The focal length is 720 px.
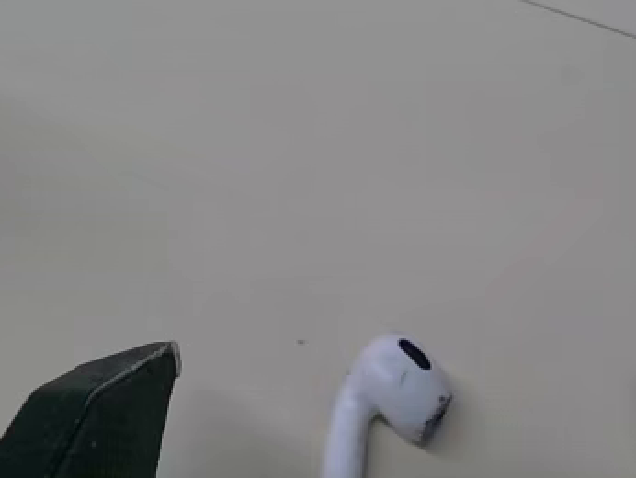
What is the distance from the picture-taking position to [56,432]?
69 millimetres

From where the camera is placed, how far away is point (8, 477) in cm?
6.3

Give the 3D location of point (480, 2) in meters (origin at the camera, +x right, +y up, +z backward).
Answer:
(0.047, 0.068, -0.210)

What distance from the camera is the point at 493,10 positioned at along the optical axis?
8.18 inches

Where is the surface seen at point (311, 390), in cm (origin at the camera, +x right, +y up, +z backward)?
(-0.1, -2.7, -12.5)

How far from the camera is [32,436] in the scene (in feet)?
0.224

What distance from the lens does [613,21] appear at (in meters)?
0.201

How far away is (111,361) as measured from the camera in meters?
0.093

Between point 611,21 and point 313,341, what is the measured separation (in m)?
0.135

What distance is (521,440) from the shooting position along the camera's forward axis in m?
0.115

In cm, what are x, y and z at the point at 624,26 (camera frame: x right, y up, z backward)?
(8.6, 5.9, -19.9)

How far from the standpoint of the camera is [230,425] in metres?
0.122

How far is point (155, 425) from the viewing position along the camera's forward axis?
91mm
